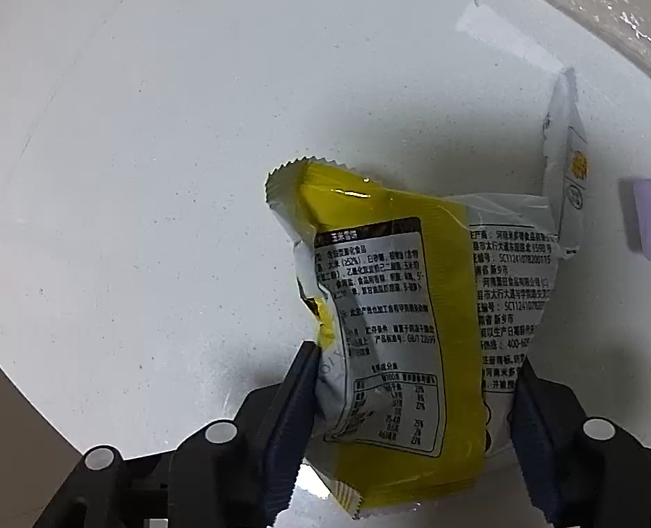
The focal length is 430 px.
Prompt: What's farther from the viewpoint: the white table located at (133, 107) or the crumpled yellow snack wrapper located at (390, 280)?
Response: I think the white table.

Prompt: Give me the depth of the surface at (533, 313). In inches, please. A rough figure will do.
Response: Roughly 4 in from the viewpoint.

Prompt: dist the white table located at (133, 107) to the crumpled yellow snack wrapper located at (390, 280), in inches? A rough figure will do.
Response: Best guess: 6 in.

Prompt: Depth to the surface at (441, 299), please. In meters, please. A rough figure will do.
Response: Roughly 0.10 m from the viewpoint.

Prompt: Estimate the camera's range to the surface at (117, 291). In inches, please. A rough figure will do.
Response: Roughly 6 in from the viewpoint.

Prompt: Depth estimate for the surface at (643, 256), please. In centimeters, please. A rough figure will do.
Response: It's 12 cm away.

